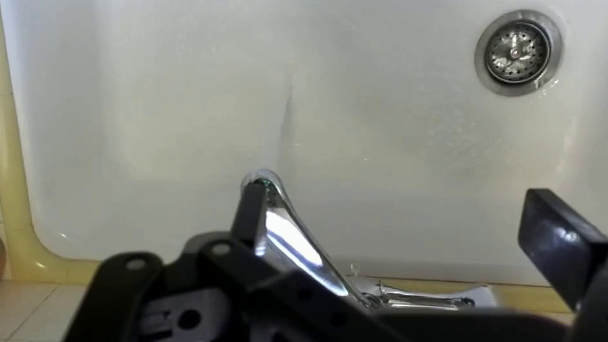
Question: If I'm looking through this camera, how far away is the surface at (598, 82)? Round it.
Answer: Approximately 61 centimeters.

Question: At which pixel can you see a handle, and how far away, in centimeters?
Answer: (428, 300), 39 centimeters

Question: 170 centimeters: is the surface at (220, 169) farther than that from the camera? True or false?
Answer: False.

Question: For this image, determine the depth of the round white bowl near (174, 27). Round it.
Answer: I don't see a round white bowl.

